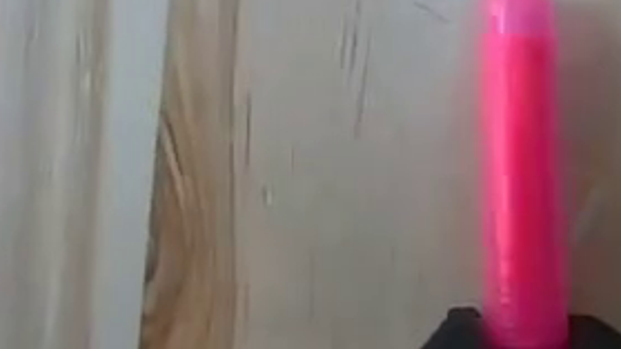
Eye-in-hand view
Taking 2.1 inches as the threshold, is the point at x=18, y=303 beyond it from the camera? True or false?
true
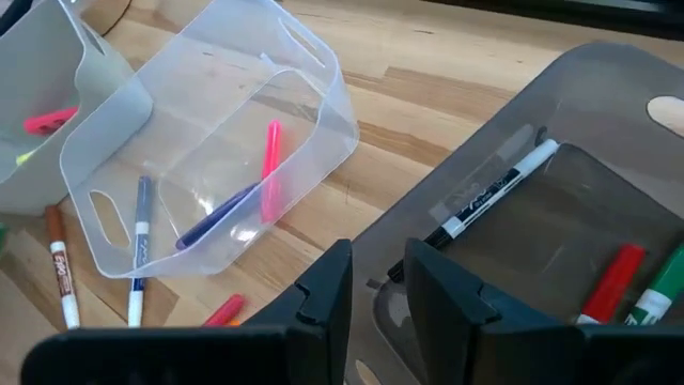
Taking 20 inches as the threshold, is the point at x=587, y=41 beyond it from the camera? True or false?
false
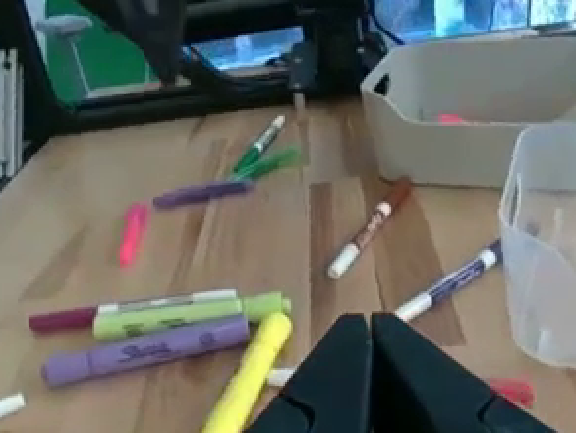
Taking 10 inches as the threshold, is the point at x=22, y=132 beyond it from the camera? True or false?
true
